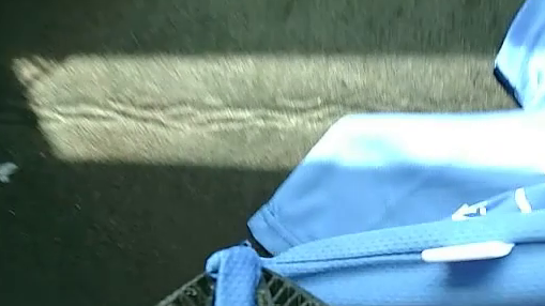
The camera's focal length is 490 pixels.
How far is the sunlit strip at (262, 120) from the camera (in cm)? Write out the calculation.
Real size ≈ 7.0 cm
Endpoints: (262, 54), (262, 169)
Apparent size = 169 − 54 = 115 px
Distance from the camera = focal length × real size ÷ apparent size = 490 × 7.0 ÷ 115 = 29.8 cm
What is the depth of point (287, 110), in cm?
29.6
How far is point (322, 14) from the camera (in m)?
0.288
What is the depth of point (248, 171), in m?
0.302
